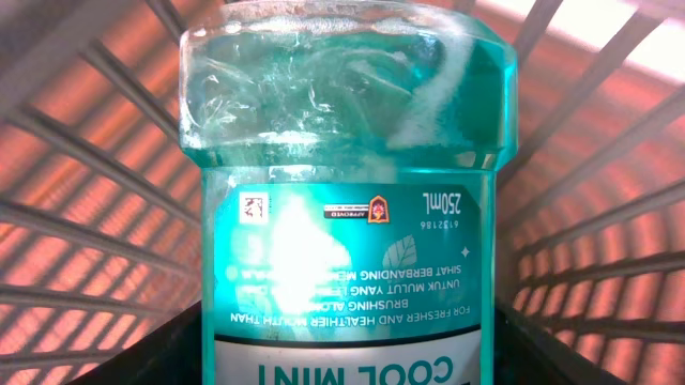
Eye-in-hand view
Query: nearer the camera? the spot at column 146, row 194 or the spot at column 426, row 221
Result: the spot at column 426, row 221
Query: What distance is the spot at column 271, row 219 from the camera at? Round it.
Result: ~7 cm
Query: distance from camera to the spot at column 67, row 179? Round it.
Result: ~16 cm
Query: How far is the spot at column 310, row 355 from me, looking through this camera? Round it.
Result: ~6 cm
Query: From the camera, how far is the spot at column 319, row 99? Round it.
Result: ~7 cm
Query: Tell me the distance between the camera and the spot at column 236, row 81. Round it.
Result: ~7 cm
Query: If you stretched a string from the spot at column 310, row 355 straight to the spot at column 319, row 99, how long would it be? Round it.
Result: ~5 cm
